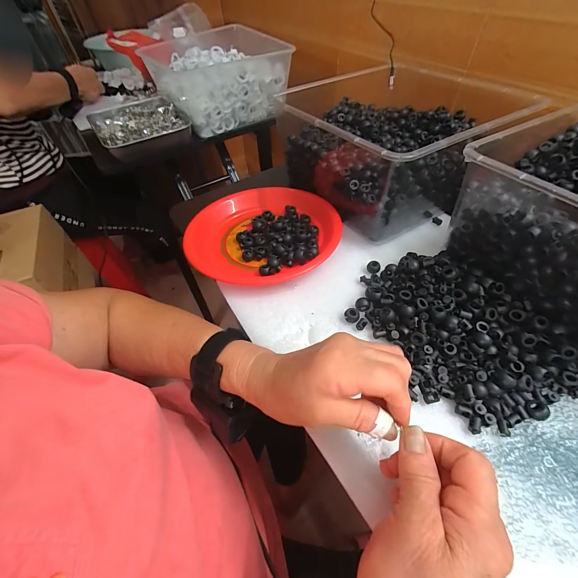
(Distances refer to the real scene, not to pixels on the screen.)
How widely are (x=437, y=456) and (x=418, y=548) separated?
62 millimetres

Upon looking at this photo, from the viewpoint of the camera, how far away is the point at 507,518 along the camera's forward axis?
221mm

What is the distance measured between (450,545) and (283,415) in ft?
0.380

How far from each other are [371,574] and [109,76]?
1.266 m

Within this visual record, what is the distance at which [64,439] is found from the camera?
0.595 ft

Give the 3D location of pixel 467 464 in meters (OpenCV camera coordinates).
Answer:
(0.111, 0.109, 0.177)

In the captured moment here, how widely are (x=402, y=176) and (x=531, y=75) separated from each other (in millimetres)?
476

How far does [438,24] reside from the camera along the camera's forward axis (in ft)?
2.291

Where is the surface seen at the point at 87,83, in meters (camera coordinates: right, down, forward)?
(-0.530, -0.540, 0.752)

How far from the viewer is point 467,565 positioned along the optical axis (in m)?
0.139

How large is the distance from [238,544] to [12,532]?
198 mm

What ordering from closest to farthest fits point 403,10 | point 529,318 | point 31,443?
point 31,443 → point 529,318 → point 403,10

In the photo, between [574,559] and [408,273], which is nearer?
[574,559]

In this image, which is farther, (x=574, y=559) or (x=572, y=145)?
(x=572, y=145)

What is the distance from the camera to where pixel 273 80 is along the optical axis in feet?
2.236

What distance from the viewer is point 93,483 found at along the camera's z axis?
180 mm

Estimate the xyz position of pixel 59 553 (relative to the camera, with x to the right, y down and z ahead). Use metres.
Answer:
(-0.122, 0.141, 0.152)

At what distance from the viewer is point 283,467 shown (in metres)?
0.713

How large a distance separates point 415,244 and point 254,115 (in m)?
0.547

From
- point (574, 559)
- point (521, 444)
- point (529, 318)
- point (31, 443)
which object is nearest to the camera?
point (31, 443)

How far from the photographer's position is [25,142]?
74.0 cm

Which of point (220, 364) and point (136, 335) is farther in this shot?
point (136, 335)

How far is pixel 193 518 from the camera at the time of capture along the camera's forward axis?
0.763ft
